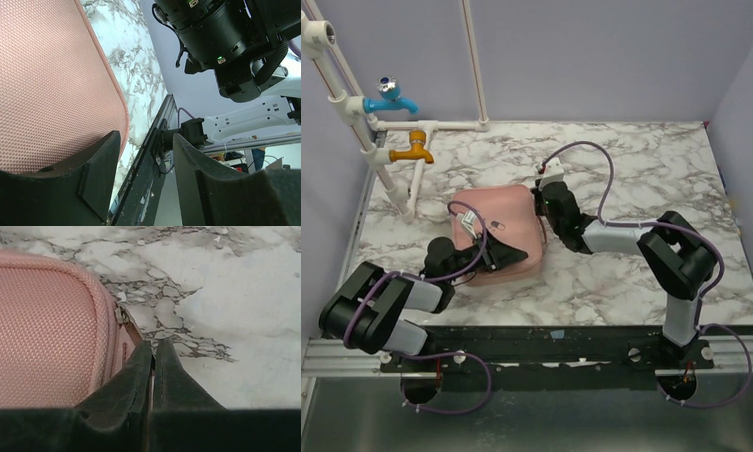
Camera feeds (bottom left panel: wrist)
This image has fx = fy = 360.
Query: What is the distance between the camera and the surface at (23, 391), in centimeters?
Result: 14.7
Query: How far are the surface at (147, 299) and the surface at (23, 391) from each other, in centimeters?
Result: 13.1
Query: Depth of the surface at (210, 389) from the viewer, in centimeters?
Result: 23.6
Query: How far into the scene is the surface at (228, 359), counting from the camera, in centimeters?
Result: 24.0
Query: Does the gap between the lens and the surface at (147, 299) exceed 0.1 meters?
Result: Yes
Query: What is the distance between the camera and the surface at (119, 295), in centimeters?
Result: 26.2
